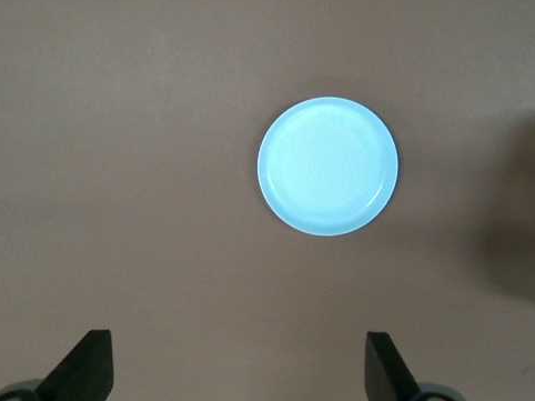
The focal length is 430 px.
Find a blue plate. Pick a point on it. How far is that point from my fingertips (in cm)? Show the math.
Where the fingertips would meet: at (238, 356), depth: about 16.4 cm
Blue plate: at (326, 161), depth: about 58.9 cm
Forward = object depth - fingertip depth = 58.9 - 16.4 = 42.5 cm
Right of the fingertips: about 9.4 cm
Down from the fingertips: about -10.6 cm
Straight-line distance = sqrt(forward^2 + right^2 + down^2) = sqrt(42.5^2 + 9.4^2 + (-10.6)^2) = 44.8 cm
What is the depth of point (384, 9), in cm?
55.4
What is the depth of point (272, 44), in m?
0.576
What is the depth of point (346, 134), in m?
0.579
